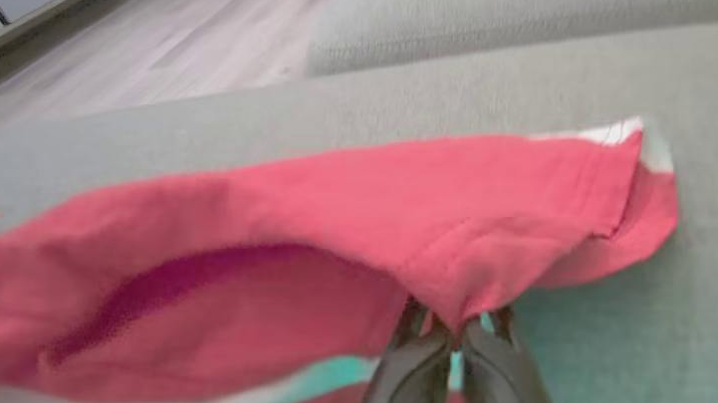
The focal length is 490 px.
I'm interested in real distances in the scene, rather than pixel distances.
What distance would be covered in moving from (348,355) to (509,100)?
169mm

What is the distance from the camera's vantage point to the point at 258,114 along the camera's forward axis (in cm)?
32.2

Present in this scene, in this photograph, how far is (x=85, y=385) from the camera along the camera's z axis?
0.479 feet

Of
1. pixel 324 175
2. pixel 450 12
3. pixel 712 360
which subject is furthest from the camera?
pixel 450 12

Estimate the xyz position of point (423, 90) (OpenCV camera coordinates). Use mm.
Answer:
(38, -65, 290)

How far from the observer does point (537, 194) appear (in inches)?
6.16

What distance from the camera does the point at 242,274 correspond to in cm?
15.6

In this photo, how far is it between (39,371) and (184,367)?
39 millimetres

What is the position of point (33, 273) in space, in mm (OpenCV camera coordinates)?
(-90, 21, 154)

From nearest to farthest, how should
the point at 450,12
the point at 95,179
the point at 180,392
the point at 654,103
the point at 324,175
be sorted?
the point at 180,392 < the point at 324,175 < the point at 654,103 < the point at 95,179 < the point at 450,12

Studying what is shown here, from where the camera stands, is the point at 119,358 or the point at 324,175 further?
the point at 324,175

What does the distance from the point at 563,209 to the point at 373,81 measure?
195 mm

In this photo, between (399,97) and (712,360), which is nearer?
(712,360)

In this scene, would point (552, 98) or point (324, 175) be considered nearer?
point (324, 175)

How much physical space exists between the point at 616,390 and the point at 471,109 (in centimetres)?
16.5

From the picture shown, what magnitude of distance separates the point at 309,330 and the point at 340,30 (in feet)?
1.487

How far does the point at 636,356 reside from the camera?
0.401 ft

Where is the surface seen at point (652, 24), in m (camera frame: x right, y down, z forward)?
(0.277, -0.171, 0.434)

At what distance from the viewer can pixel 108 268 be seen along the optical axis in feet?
0.510

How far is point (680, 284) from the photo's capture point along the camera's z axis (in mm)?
134

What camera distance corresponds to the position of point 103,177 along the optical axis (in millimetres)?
305

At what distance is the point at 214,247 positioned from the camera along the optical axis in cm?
15.5

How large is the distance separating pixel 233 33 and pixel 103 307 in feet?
5.967
